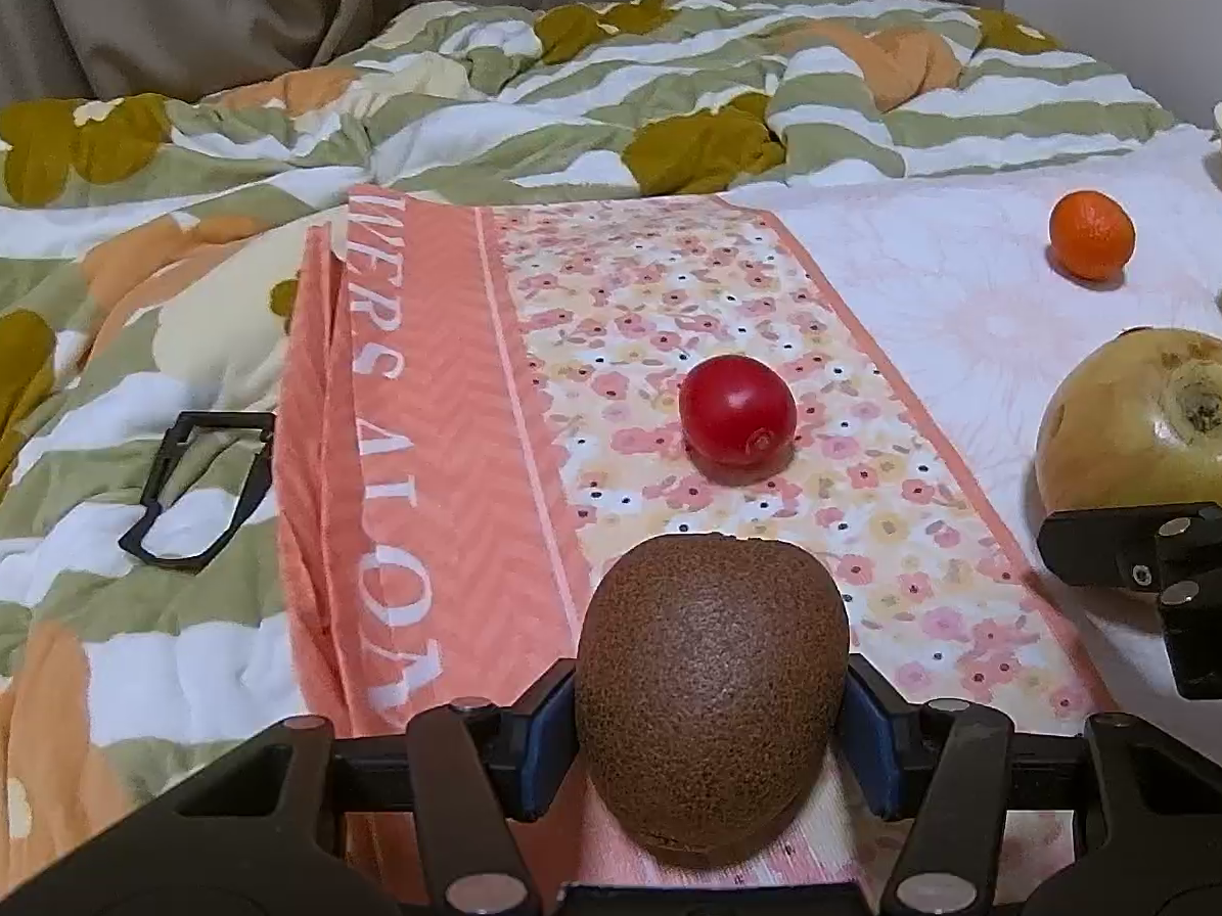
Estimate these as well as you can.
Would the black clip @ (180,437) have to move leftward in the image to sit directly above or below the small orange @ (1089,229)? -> no
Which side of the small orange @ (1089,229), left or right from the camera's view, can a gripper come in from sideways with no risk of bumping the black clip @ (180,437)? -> right
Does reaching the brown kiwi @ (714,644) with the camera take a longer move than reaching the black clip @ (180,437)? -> no
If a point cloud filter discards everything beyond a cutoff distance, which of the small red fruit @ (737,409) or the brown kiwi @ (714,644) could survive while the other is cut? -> the brown kiwi
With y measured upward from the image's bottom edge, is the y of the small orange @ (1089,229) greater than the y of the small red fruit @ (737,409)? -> yes
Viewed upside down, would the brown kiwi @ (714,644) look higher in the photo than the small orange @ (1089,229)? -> yes
